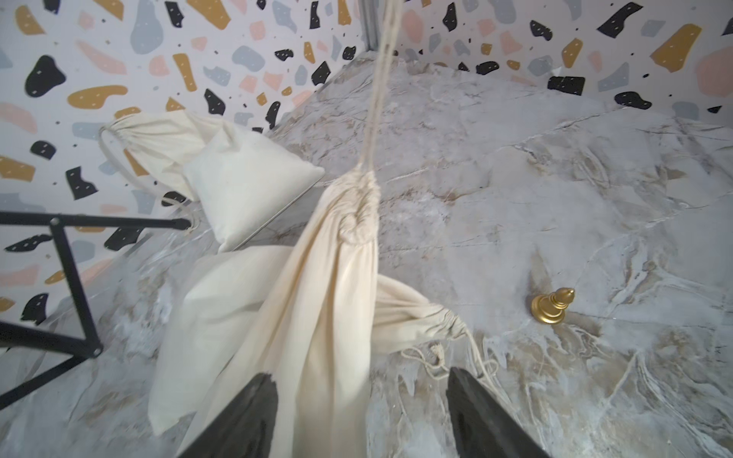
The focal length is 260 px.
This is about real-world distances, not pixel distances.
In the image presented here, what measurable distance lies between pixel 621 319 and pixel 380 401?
250 millimetres

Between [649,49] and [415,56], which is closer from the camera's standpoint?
[649,49]

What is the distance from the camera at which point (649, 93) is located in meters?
0.40

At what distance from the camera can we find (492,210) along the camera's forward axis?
13.35 inches

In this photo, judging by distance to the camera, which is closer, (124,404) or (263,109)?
(124,404)

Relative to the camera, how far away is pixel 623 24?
0.38m

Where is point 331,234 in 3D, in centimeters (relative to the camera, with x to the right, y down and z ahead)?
(-1.7, -0.2, 14.1)

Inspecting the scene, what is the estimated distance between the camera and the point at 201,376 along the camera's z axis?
21.9 cm

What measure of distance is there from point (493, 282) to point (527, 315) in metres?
0.04

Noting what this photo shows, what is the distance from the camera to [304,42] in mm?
527

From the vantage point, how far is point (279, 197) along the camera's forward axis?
1.203ft

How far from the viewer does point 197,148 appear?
15.03 inches

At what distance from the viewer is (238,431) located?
68 mm

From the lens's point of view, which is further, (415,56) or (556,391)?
(415,56)

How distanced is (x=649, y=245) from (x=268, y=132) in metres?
0.62

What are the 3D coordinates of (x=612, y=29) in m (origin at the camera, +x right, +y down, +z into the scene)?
(0.376, -0.293, 0.386)

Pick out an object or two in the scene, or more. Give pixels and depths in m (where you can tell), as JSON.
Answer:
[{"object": "soil bag", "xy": [317, 297]}, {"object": "taut drawstring", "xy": [375, 99], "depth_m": 0.505}]

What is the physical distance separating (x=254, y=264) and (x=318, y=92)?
0.46 meters
